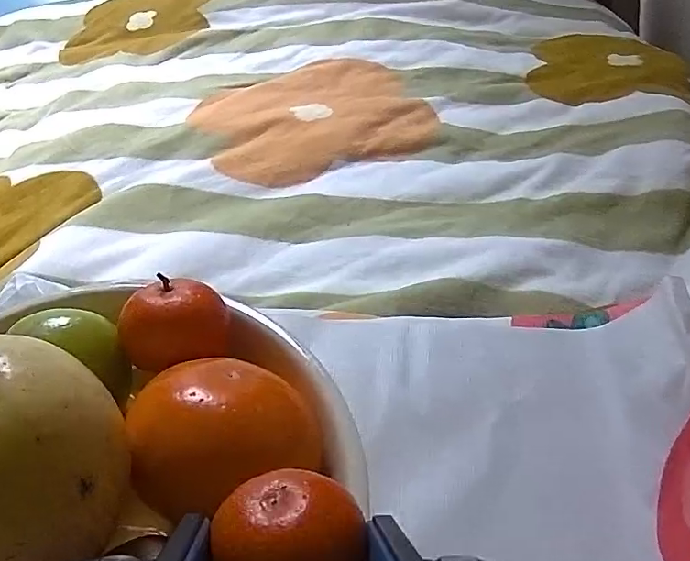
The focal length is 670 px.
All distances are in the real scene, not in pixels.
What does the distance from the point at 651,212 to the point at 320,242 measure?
1.031ft

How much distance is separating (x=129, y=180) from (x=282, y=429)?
0.586 meters

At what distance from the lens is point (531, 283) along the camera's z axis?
1.803 feet

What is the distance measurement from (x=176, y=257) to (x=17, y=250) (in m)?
0.195

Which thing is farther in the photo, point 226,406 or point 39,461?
point 226,406

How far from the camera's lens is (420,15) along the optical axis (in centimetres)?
97.0

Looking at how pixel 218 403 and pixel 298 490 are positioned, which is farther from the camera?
pixel 218 403

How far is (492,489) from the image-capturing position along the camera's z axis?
229 millimetres

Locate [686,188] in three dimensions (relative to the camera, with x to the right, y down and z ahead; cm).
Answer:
(33.5, -9.8, 60.9)

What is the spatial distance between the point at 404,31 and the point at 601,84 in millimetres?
291

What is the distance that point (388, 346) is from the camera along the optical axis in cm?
28.2

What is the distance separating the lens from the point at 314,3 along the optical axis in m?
1.018

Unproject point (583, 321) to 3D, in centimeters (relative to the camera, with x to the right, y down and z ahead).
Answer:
(10.4, 1.6, 28.6)

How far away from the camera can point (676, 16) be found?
1064 millimetres

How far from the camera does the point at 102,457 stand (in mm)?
161

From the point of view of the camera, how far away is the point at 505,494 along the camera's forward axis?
0.227 metres

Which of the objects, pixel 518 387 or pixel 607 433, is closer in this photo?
pixel 607 433

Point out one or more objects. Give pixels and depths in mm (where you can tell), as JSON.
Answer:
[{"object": "large yellow-green apple", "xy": [8, 448], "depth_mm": 143}, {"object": "cream bowl", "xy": [338, 415], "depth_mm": 212}, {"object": "green apple", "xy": [72, 343]}, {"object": "fruit-print cloth", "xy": [503, 430], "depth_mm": 247}, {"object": "small mandarin", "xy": [290, 544], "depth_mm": 120}, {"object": "stemmed mandarin", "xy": [175, 324], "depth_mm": 226}]
